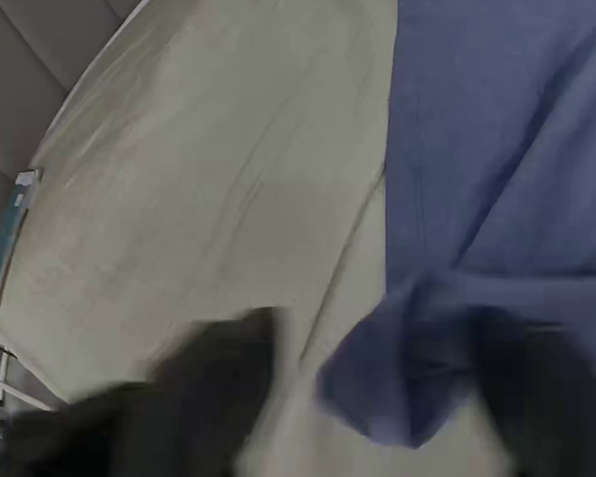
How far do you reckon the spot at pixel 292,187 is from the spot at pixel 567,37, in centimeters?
23.1 centimeters

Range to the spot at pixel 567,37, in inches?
6.2 inches

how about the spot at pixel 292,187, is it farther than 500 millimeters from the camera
Nope

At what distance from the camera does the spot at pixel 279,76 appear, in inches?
9.5 inches

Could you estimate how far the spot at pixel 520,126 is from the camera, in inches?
6.1 inches

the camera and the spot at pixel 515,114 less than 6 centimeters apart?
Nope

